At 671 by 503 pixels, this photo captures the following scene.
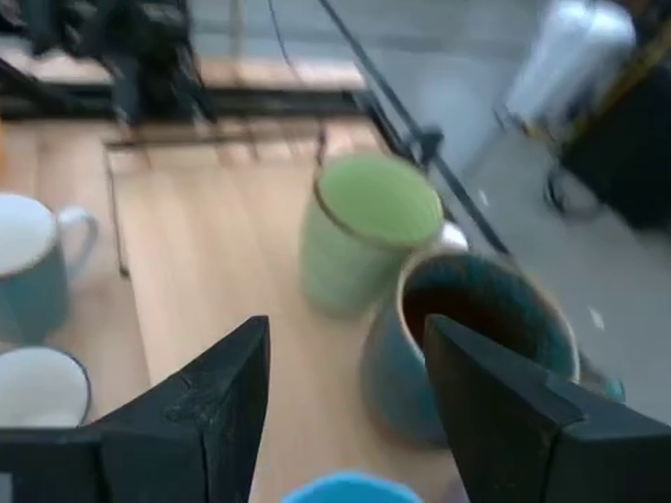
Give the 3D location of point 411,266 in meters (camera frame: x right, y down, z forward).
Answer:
(0.040, 0.008, 0.246)

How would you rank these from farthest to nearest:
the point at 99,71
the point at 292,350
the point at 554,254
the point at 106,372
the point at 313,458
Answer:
the point at 554,254 → the point at 99,71 → the point at 106,372 → the point at 292,350 → the point at 313,458

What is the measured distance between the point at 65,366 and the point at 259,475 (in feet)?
0.54

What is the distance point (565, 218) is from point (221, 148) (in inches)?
82.62

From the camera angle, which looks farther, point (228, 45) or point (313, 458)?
point (228, 45)

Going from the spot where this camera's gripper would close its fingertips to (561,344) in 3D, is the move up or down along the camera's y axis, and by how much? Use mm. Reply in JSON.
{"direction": "down", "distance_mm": 31}

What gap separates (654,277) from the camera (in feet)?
7.16

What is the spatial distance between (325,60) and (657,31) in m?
1.87

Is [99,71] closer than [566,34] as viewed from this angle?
Yes

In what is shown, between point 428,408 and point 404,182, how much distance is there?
0.517 feet

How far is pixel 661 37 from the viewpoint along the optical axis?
254.6 cm

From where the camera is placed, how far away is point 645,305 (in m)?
2.03

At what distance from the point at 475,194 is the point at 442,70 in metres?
1.24

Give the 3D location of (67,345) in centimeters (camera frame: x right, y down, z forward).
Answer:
(-25.8, 9.1, 42.2)

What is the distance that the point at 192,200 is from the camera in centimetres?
38.6

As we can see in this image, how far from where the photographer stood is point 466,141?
8.440 feet

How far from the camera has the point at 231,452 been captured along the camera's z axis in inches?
2.77

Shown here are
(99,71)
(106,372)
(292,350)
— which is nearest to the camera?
(292,350)

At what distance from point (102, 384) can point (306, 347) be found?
21.8 cm

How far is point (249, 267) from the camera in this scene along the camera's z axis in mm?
358

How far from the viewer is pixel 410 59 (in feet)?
10.06

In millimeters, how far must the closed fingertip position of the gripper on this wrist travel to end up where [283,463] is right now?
198

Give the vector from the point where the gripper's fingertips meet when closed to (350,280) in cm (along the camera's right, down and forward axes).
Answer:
(0.4, -0.1, 18.6)

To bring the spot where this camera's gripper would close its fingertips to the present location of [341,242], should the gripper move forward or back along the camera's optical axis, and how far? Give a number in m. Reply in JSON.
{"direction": "forward", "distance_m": 0.164}

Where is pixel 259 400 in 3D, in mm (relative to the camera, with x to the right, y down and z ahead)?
(-15, 30, 90)

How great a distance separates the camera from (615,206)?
234.8cm

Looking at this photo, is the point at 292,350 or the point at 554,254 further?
the point at 554,254
